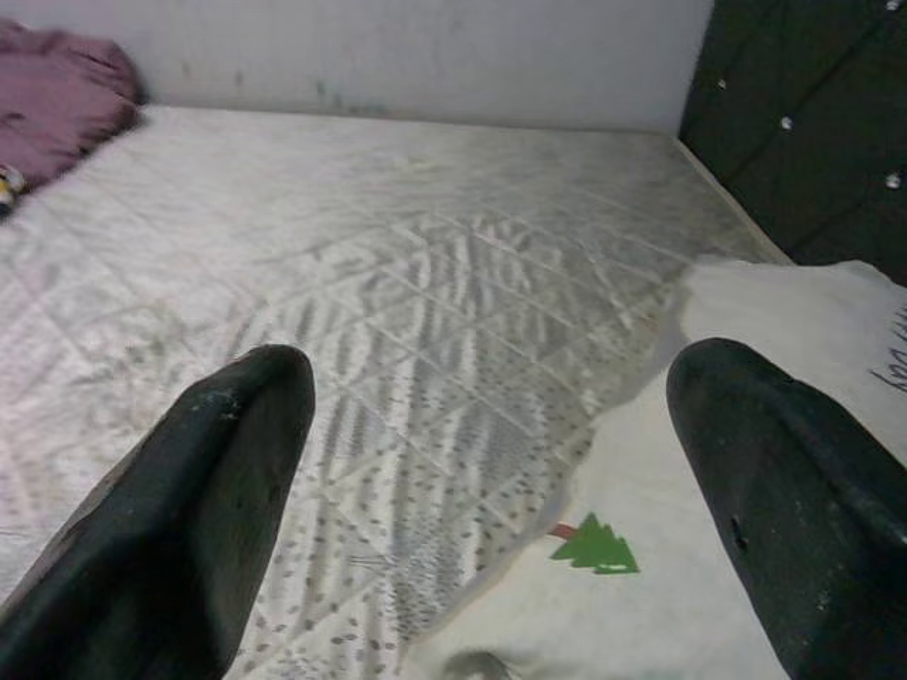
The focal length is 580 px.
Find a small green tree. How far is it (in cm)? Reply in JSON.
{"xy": [595, 546], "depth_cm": 33.7}
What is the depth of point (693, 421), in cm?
9.6
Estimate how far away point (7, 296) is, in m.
0.70
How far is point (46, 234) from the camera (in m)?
0.81
